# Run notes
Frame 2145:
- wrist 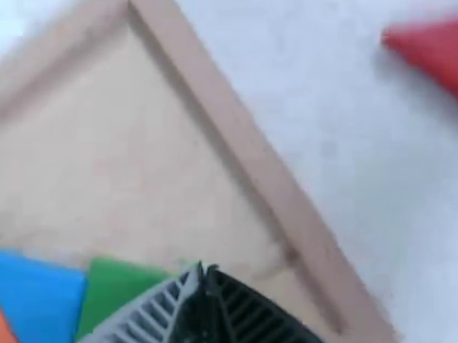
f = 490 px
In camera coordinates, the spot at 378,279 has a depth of 0.135 m.
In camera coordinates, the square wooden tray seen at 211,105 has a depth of 0.138 m.
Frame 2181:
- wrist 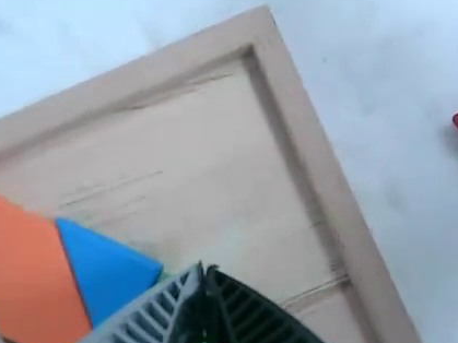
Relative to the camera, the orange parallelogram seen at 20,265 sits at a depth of 0.142 m.
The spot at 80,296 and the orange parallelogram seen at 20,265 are 0.019 m apart.
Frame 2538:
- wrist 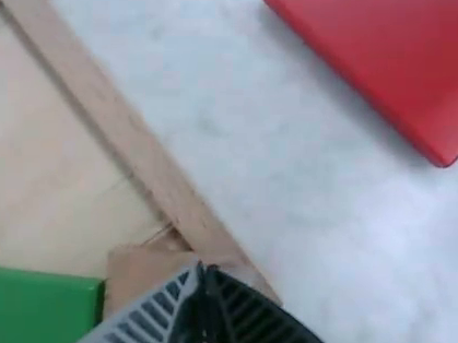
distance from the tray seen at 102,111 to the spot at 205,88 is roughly 0.030 m
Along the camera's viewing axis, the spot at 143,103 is 0.142 m out.
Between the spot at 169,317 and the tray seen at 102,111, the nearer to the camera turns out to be the spot at 169,317.
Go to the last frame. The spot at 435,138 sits 0.133 m from the camera.
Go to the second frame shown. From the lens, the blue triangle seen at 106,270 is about 0.142 m away.
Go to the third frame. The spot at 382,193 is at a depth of 0.140 m.
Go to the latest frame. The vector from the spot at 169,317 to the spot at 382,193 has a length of 0.072 m.
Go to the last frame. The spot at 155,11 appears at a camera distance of 0.142 m.
